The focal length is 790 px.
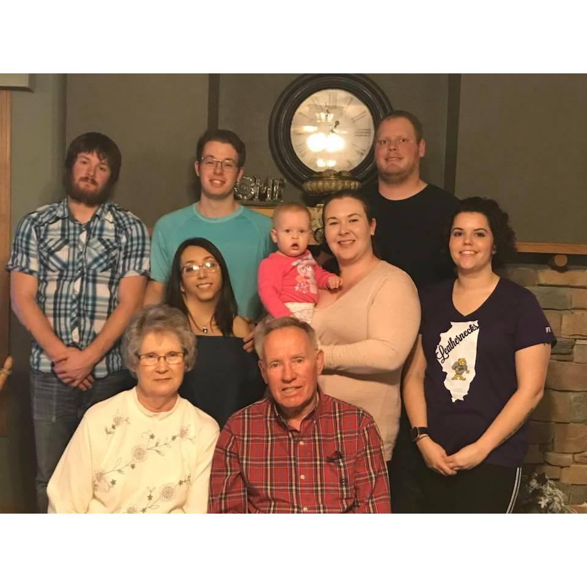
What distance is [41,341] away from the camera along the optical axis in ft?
8.72

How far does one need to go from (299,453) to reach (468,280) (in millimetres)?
809

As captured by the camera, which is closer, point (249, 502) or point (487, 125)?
point (249, 502)

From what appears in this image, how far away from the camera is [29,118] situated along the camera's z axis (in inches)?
106

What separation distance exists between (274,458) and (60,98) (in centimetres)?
144

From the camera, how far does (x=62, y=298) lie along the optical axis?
8.73 feet

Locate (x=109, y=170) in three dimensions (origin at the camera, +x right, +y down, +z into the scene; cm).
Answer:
(-63, -42, 270)

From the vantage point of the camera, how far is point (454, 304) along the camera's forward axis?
8.60 ft

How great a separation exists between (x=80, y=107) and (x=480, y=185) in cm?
146

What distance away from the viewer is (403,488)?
2703mm

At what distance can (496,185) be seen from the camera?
2.89m

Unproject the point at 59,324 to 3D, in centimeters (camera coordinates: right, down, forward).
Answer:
(-79, 10, 266)

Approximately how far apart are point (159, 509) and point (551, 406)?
1.49 meters

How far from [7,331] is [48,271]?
26 cm

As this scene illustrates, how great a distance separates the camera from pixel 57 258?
265 centimetres

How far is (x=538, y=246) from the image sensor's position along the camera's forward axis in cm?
284

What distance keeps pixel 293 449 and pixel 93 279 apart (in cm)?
91

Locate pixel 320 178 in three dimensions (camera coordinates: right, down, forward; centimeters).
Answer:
(10, -43, 293)

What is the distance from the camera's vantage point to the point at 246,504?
238cm
